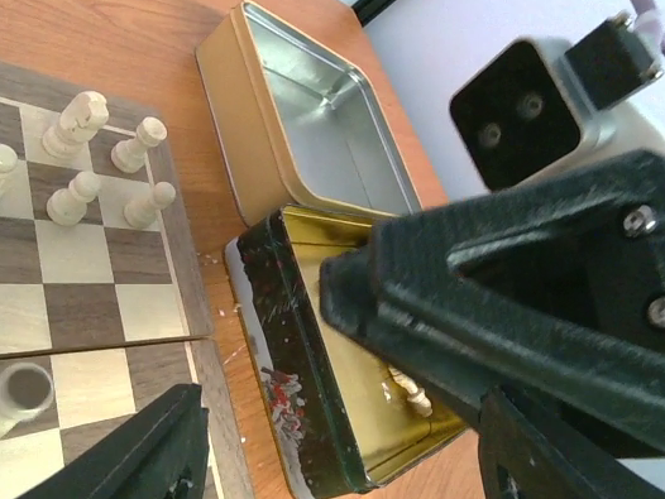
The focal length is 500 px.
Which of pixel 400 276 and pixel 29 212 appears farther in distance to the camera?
pixel 29 212

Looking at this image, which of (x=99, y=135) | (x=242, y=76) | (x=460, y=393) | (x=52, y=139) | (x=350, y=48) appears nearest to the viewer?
(x=460, y=393)

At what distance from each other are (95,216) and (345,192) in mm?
280

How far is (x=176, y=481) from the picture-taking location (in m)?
0.08

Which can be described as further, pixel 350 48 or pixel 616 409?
pixel 350 48

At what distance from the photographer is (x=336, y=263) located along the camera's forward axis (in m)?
0.11

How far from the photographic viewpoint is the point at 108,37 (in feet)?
1.08

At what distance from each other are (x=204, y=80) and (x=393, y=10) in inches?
21.41

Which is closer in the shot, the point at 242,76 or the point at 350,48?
the point at 242,76

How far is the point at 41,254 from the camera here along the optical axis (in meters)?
0.21

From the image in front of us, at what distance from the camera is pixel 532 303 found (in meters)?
0.14

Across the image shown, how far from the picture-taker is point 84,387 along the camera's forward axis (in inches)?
7.70

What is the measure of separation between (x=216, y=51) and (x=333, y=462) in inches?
12.08

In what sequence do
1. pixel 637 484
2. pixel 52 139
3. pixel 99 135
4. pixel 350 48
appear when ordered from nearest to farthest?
pixel 637 484
pixel 52 139
pixel 99 135
pixel 350 48

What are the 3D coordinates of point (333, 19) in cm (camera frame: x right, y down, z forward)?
(0.1, -32.5, 68.8)

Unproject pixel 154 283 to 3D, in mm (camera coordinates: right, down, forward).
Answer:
(-86, 17, 242)

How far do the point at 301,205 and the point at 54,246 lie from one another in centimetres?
14.6

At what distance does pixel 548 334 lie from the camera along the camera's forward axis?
0.09m

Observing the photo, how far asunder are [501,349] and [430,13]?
807 millimetres

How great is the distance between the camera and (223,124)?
370mm

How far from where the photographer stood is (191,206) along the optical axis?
0.32 meters

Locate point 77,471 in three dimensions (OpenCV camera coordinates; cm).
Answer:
(-3.1, 2.7, 6.1)

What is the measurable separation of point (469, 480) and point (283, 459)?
221mm
